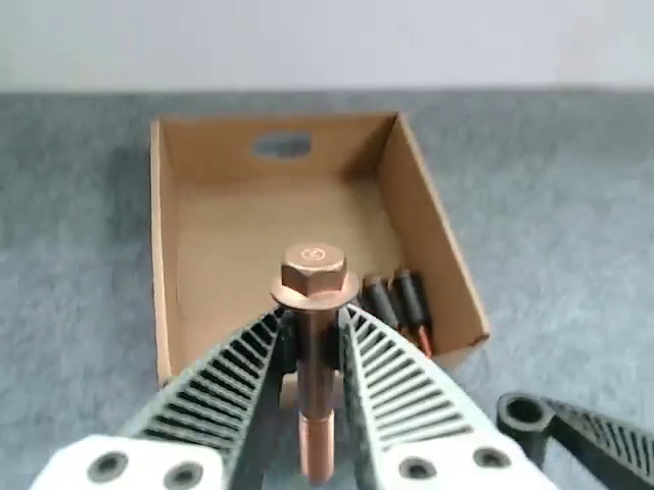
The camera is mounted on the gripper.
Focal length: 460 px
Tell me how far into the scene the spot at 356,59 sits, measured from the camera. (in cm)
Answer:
The spot at 356,59 sits about 45.7 cm away.
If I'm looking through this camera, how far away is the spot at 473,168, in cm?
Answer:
Estimated at 44.9 cm.
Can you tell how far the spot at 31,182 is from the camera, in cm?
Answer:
The camera is 36.3 cm from the spot at 31,182.
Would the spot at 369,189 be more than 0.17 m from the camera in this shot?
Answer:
Yes.
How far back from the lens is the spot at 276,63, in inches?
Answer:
Looks like 17.4 in.
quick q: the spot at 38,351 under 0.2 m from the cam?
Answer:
No.
